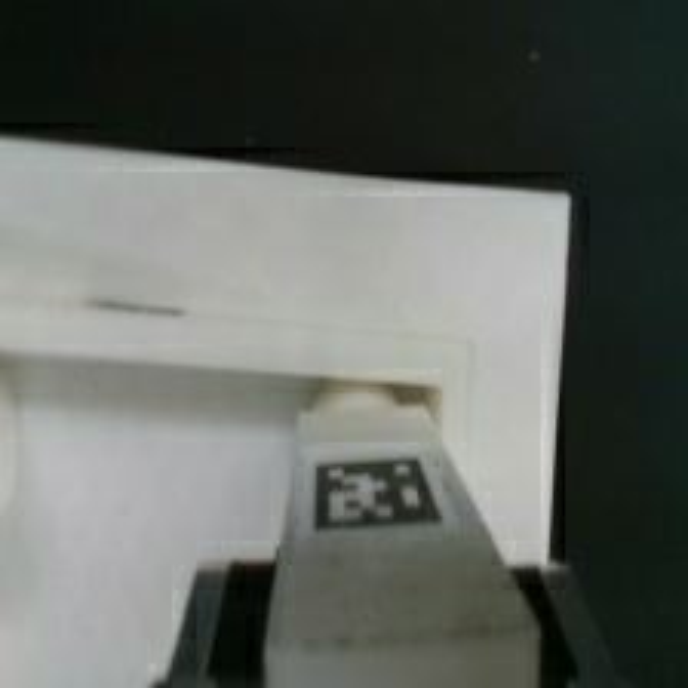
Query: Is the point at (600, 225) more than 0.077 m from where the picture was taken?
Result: yep
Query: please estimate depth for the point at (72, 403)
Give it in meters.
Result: roughly 0.145 m
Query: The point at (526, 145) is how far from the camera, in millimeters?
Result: roughly 134 mm
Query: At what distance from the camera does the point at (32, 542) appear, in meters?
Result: roughly 0.149 m
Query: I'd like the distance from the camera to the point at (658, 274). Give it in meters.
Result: roughly 0.136 m
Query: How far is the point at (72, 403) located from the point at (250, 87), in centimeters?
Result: roughly 7.5 cm
